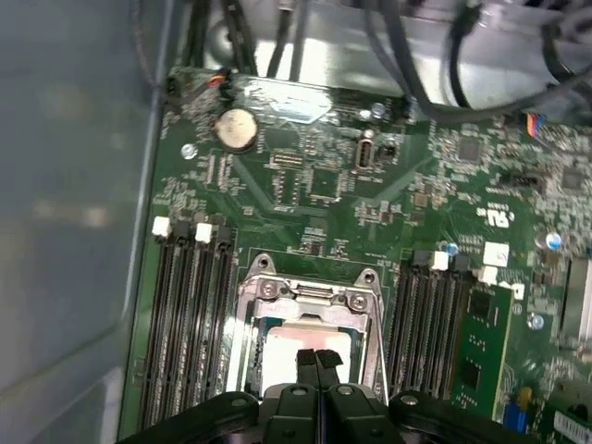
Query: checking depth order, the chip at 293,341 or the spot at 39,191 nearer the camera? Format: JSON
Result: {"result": "spot at 39,191"}
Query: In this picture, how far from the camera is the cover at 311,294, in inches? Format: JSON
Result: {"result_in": 7.3}
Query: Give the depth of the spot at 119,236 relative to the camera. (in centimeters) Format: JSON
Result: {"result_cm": 16.8}
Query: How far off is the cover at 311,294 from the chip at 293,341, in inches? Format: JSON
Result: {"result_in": 1.0}
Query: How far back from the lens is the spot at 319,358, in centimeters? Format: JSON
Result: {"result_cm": 14.8}
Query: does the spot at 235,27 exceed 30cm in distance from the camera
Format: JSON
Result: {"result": false}
